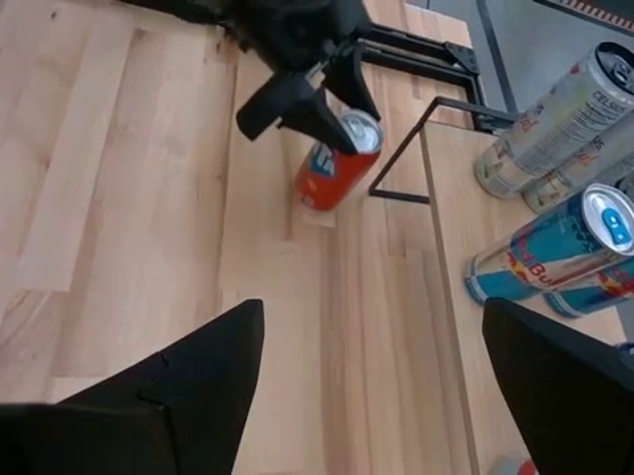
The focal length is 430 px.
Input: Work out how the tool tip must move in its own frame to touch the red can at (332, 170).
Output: Left: 1.8 centimetres / down: 3.4 centimetres / forward: 35.1 centimetres
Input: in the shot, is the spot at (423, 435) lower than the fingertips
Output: Yes
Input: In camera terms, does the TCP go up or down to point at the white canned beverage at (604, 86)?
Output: up
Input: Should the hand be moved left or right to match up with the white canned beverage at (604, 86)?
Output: right
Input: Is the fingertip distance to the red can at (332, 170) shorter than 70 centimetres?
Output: Yes
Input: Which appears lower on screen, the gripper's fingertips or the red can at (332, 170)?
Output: The gripper's fingertips
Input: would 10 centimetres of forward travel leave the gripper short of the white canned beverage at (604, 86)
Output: Yes
